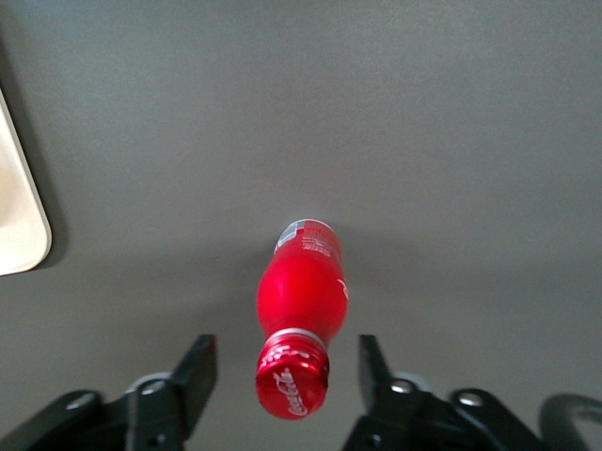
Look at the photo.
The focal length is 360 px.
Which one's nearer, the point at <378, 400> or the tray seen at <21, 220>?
the point at <378, 400>

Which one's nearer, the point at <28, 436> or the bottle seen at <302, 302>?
the point at <28, 436>

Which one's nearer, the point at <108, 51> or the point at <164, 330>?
the point at <108, 51>

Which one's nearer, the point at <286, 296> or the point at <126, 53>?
the point at <286, 296>

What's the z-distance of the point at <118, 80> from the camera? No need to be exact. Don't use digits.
twenty-eight centimetres

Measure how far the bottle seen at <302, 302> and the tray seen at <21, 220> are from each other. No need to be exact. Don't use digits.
twenty-eight centimetres

